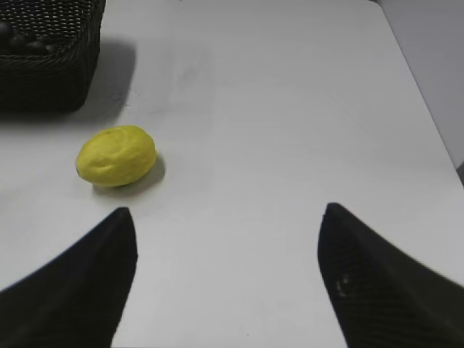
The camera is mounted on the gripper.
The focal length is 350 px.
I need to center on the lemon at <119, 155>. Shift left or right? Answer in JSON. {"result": "left"}
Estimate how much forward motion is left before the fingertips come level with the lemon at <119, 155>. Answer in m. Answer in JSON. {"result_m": 0.227}
